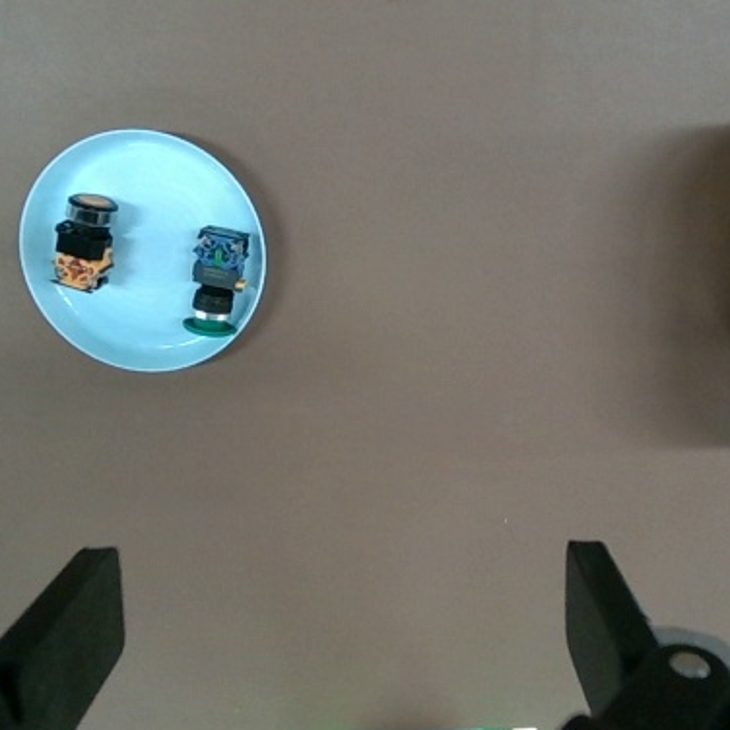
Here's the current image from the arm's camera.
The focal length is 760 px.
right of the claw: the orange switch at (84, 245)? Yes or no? No.
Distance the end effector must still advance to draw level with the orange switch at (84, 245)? About 38.8 cm, forward only.
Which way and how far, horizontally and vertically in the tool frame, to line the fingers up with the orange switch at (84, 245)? The gripper should go 21.8 cm left and 4.9 cm up.
